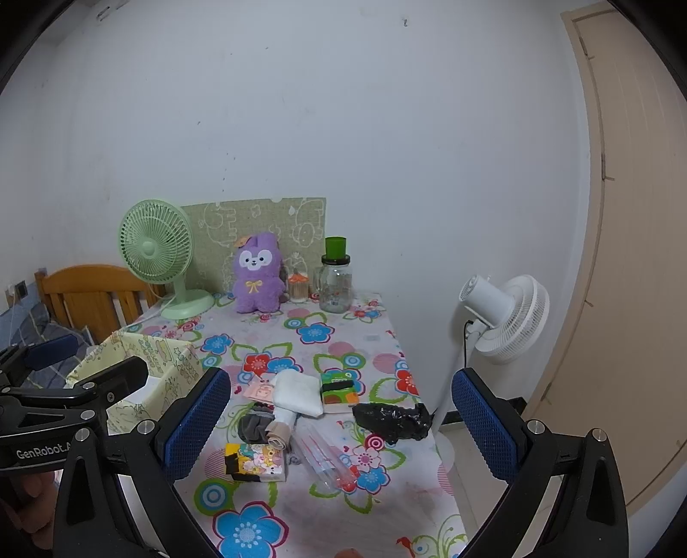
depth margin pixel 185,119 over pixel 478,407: 19.1 in.
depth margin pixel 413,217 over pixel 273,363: 10.2 in.
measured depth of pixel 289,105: 23.2 in.
